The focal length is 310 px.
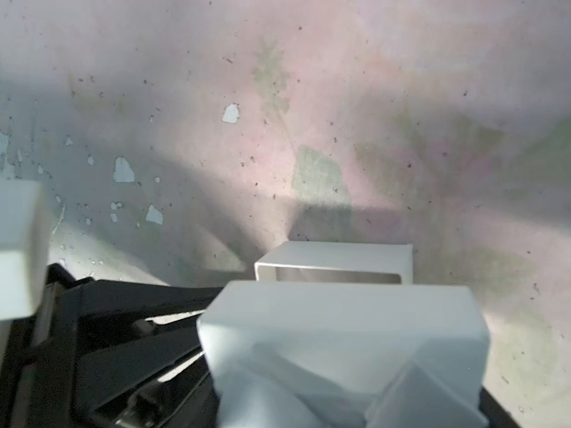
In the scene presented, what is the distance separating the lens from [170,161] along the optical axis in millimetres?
208

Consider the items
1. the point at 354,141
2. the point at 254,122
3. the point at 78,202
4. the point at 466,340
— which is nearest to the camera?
the point at 466,340

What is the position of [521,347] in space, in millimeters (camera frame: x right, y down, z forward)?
(113, 60, 133)

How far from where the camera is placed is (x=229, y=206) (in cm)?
19.5

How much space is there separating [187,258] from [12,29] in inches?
7.68

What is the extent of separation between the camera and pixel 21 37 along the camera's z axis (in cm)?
24.2

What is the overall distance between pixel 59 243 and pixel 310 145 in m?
0.246

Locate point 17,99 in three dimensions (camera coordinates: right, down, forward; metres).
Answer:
(-0.200, -0.082, 0.264)

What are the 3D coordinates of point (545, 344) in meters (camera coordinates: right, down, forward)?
(0.121, 0.057, 0.128)

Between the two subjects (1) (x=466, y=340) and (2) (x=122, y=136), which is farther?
(2) (x=122, y=136)

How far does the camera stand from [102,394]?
13.0 centimetres

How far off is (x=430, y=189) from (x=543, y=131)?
49 millimetres

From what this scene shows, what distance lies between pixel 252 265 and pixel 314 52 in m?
0.120

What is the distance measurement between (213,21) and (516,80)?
0.149m

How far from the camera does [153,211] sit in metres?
0.227

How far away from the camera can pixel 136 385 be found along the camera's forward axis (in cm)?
13.9

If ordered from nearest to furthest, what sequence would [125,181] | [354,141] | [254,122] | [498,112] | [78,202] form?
1. [498,112]
2. [354,141]
3. [254,122]
4. [125,181]
5. [78,202]

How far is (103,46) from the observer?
0.208 metres

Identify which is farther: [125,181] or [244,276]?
[125,181]

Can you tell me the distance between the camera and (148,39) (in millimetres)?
190

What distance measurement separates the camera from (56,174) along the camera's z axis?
26.8 centimetres

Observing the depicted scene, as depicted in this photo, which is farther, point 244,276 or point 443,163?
point 244,276

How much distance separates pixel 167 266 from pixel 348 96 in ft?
0.558
